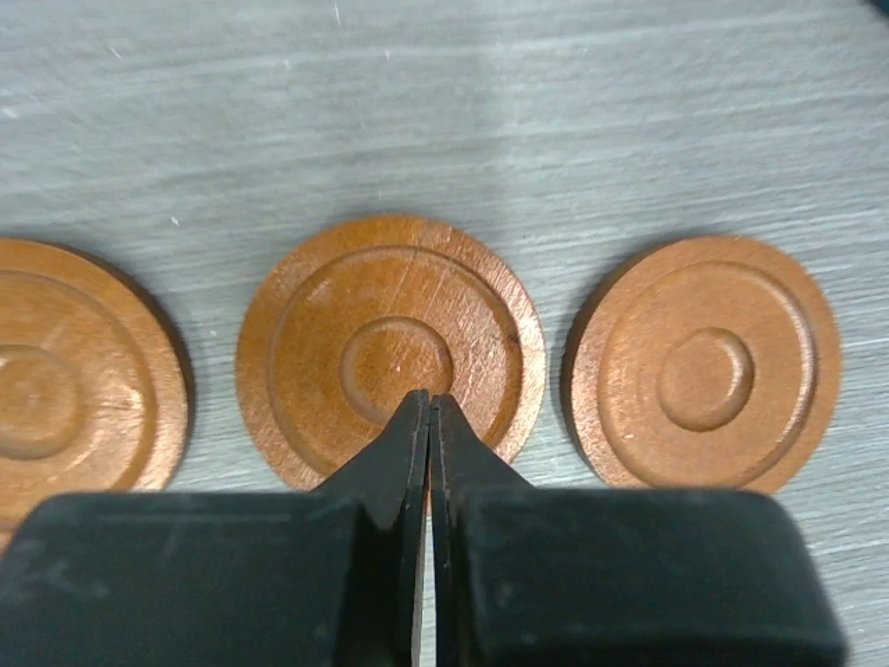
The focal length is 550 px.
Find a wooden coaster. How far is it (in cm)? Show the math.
Position in the image: (386, 306)
Edges: (236, 367), (539, 325)
Size in the image = sqrt((539 - 236)**2 + (367 - 325)**2) = 306 px
Real size ~ 10.7 cm
Depth = focal length * real size / size in the image = 550 * 10.7 / 306 = 19.2 cm
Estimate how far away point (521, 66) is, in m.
0.191
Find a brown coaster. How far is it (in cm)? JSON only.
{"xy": [93, 402], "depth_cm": 18.5}
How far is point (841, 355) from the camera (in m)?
0.207
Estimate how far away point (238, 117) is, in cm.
18.4
